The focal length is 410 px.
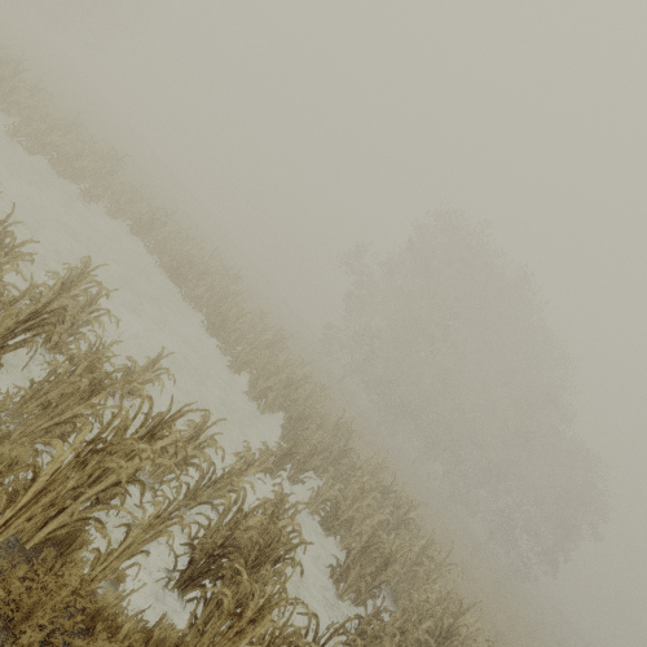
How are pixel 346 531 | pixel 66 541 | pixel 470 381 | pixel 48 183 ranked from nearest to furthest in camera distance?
pixel 66 541
pixel 346 531
pixel 48 183
pixel 470 381

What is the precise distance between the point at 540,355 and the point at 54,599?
3471 cm

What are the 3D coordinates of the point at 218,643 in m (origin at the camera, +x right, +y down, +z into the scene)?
(-0.95, 2.95, 4.11)

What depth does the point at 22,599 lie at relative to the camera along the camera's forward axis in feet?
12.3

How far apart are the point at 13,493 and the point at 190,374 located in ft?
29.4

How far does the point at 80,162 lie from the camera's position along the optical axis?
51.1 ft

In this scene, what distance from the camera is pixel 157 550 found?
7.01 metres

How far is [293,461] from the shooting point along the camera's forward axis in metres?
11.0

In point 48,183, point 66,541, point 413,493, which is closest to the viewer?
point 66,541

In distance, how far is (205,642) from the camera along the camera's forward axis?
413cm

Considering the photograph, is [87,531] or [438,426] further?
[438,426]

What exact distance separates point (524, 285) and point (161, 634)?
30.6m

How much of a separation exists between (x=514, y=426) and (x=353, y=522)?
24309mm

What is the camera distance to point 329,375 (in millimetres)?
32568

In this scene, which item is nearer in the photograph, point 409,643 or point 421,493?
point 409,643

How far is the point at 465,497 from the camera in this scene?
3307 cm

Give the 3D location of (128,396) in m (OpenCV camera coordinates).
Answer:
(-3.57, 1.33, 8.11)

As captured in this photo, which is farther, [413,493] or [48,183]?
[413,493]

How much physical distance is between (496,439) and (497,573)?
9016mm

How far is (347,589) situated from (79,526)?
22.3 ft

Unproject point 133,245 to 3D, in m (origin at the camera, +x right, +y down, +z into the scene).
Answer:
(-8.05, -3.42, 18.33)
